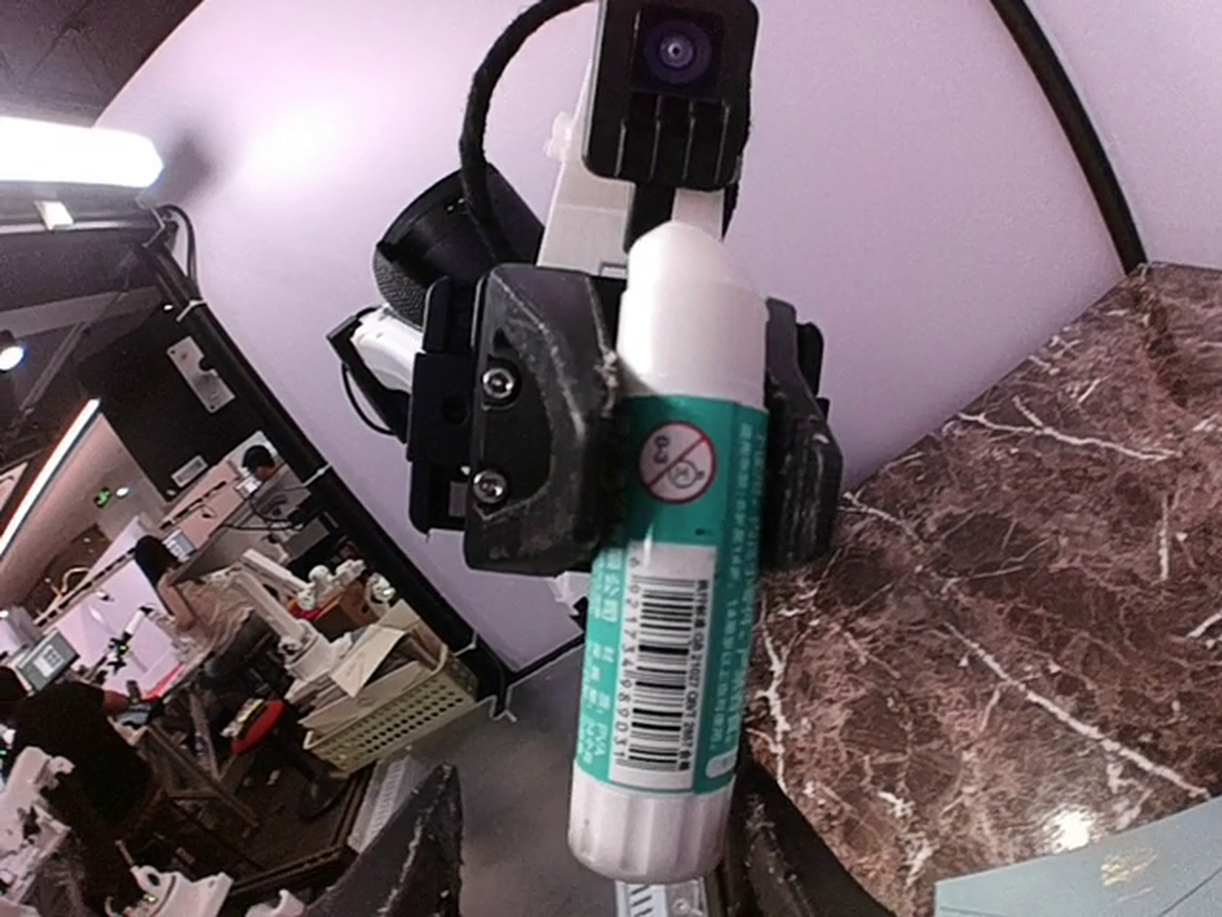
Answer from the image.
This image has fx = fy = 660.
Could you tell me the width of the label @ [673, 587]? Report lengths in inches. Reply in plain English.
The estimated width of the label @ [673, 587] is 0.8 in.

Camera-to-label @ [673, 587] range? Report lengths in inches. Reply in plain English.
The label @ [673, 587] appears at a camera distance of 3.1 in.

